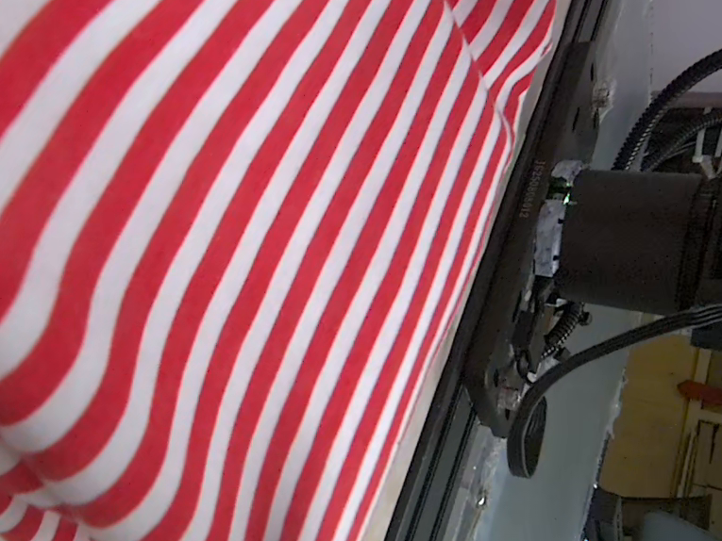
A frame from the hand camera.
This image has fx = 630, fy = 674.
Tell me if point (260, 78) is beyond 20 centimetres from the camera. (yes/no)
no
For this photo, is point (84, 375) or point (283, 47) closer to the camera?
point (84, 375)
How far is point (277, 311) to point (297, 85)? Answer in cm.
3.8 centimetres
Please report the distance between the lens and point (297, 85). Answer in cm.
11.4 centimetres
what depth is point (200, 31) at
Answer in cm.
9.0 centimetres
Is point (234, 235) at less than 30 centimetres from the camera? (yes/no)
yes
Looking at this photo, what's the depth of point (277, 311)? Answer in cm.
11.7 centimetres
In three-dimensional space, how far apart are point (84, 375) and point (200, 31)? Answer in cm.
4.9 centimetres
